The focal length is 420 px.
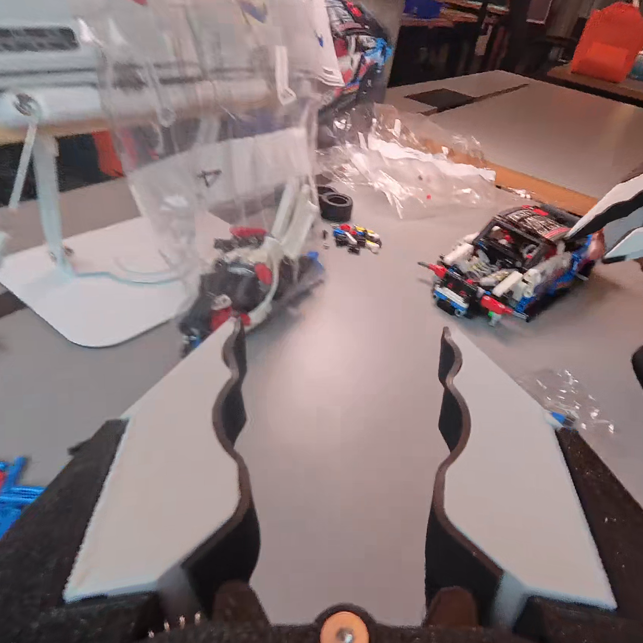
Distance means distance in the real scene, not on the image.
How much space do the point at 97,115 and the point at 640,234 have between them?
370 millimetres

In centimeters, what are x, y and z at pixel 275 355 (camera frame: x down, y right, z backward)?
(3.2, -3.7, -35.7)

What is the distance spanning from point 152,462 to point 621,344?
0.490 m

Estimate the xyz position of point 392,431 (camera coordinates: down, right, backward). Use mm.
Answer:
(85, 55, -303)

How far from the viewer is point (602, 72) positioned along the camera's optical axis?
7.766 ft

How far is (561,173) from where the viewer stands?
0.754m

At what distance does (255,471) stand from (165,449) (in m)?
0.198

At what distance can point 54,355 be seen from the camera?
1.086 feet

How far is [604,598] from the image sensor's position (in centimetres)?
5.3

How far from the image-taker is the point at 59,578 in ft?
0.197

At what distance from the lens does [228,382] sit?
10.3 cm

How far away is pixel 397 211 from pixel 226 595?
587mm

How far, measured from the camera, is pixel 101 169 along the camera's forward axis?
2153 mm

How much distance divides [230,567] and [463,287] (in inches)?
15.57

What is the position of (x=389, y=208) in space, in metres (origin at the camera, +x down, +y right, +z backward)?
(-0.157, 0.102, -0.624)

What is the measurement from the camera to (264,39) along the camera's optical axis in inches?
14.48

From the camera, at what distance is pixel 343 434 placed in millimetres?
298
